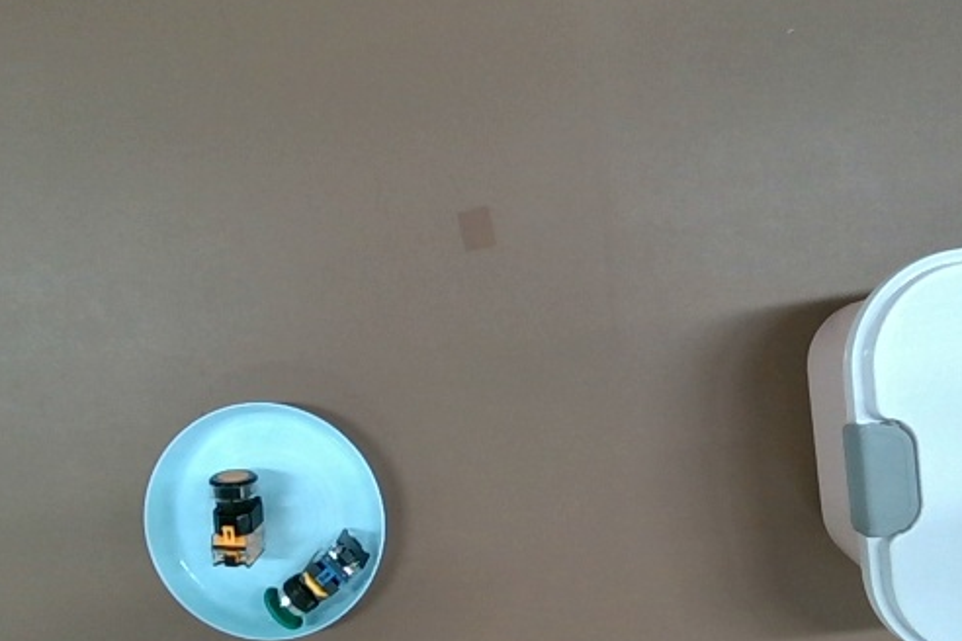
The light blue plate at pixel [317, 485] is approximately 185 millimetres in width.
